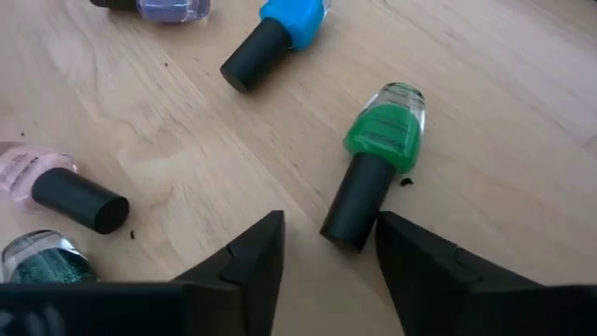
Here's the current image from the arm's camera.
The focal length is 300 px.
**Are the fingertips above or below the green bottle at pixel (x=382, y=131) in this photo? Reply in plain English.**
In the photo, the fingertips are below the green bottle at pixel (x=382, y=131).

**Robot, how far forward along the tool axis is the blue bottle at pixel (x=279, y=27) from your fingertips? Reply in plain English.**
I'd say 3.4 centimetres.

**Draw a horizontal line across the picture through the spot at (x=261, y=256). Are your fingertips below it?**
No.

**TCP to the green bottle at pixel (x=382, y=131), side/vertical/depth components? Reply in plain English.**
1.5 centimetres to the right, 3.4 centimetres up and 0.3 centimetres back.

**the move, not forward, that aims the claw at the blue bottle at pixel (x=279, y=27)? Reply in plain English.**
Translate 1.9 centimetres to the left and 6.6 centimetres up.

